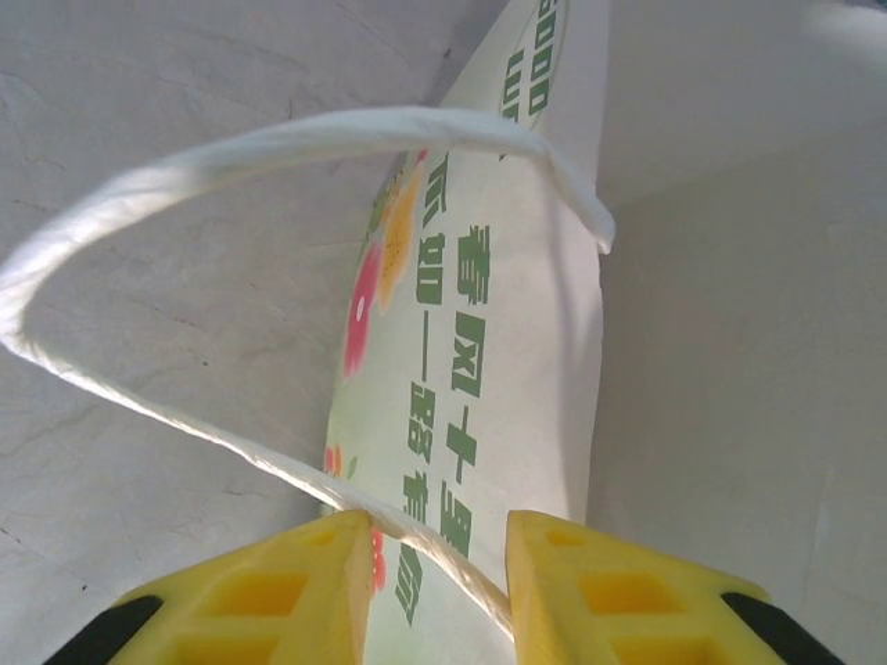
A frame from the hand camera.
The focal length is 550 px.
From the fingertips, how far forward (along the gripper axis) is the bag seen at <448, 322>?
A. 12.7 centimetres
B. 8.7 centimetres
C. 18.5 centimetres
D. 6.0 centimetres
D.
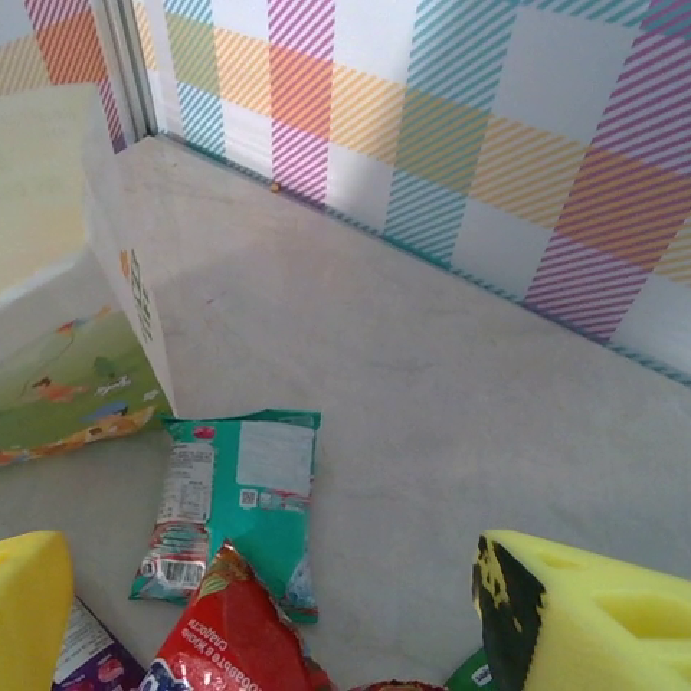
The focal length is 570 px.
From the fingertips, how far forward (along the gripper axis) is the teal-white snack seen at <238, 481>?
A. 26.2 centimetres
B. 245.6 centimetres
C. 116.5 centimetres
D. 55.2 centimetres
A.
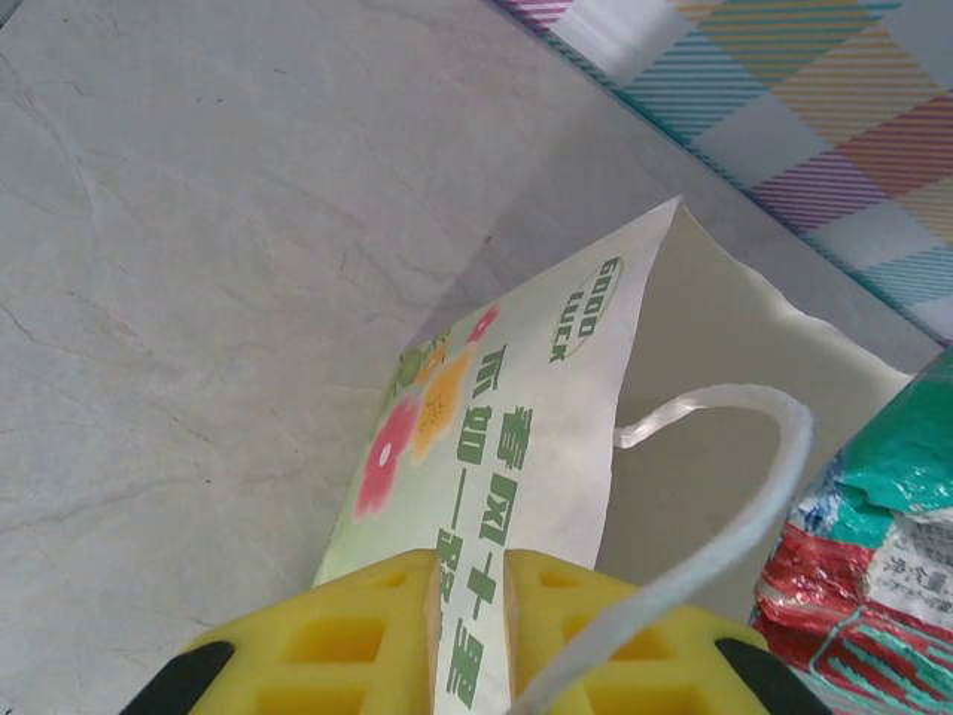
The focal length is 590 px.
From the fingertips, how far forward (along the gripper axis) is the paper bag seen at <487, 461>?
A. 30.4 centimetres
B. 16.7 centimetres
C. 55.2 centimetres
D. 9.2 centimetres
D.
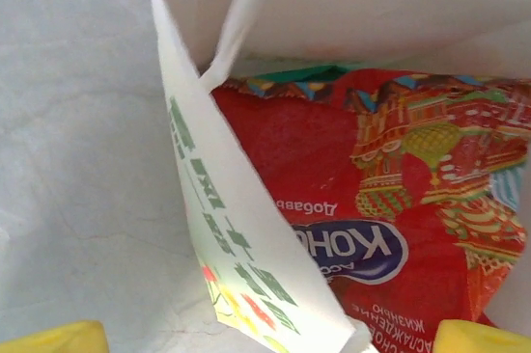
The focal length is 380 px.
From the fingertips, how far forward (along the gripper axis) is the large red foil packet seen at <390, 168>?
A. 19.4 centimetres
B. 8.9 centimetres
B.
